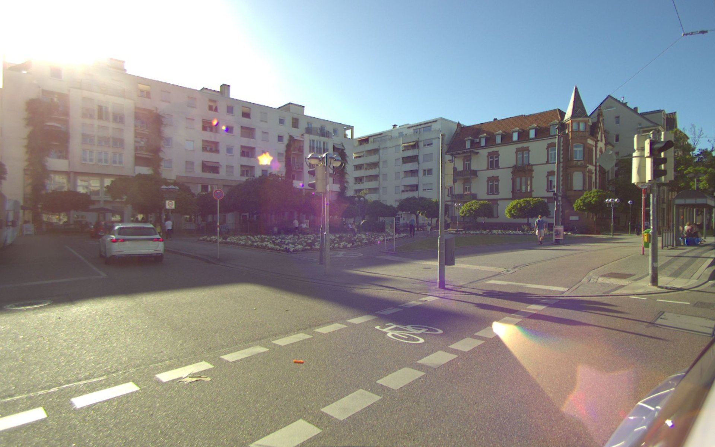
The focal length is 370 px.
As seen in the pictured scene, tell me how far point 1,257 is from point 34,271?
589 cm

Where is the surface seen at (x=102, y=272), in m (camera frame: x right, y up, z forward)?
(-7.39, -1.52, 10.91)

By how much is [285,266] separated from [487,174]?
184ft

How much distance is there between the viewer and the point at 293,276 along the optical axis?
10220 mm

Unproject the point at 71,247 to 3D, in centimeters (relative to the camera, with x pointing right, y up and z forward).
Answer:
(-1478, -145, 1944)

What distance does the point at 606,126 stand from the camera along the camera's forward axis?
190ft

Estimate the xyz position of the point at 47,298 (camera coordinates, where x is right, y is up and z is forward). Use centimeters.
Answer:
(-611, -152, 739)

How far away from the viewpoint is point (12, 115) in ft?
125

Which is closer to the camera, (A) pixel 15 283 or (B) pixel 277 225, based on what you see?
(A) pixel 15 283

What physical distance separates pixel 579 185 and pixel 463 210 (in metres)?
16.0

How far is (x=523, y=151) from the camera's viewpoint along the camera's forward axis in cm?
5741

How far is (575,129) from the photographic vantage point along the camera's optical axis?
51.6 meters

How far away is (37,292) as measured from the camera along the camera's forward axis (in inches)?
314

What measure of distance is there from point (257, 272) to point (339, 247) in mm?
7327

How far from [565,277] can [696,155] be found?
1980 inches

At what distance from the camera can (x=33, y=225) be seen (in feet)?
116

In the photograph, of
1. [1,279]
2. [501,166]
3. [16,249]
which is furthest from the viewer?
[501,166]

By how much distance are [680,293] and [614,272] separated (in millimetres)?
3133

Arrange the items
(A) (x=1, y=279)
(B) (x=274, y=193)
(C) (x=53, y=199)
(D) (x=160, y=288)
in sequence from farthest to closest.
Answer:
1. (C) (x=53, y=199)
2. (B) (x=274, y=193)
3. (A) (x=1, y=279)
4. (D) (x=160, y=288)

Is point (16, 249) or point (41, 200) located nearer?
point (16, 249)

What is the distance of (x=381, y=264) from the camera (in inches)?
504

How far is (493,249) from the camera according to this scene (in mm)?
18924

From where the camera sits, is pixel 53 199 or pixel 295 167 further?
pixel 295 167
